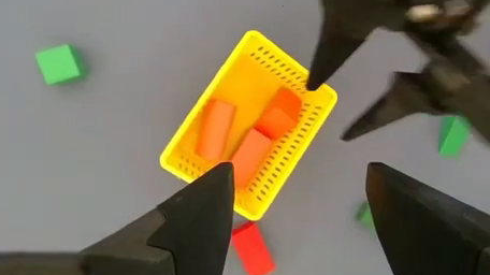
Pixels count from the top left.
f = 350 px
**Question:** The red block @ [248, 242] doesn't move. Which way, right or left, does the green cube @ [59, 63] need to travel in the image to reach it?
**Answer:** Right.

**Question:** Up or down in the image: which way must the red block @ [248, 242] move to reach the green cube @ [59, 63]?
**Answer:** Up.

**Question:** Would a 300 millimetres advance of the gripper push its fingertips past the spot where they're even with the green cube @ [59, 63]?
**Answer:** Yes.

